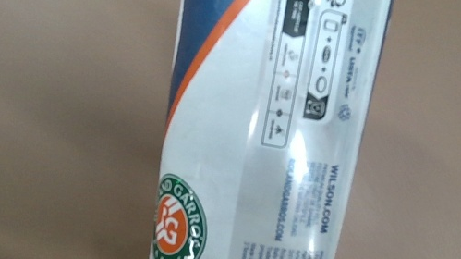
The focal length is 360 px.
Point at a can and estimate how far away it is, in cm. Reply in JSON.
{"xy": [285, 14], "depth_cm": 9.5}
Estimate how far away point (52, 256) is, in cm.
26.0
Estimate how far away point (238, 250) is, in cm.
10.4
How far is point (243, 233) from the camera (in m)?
0.104
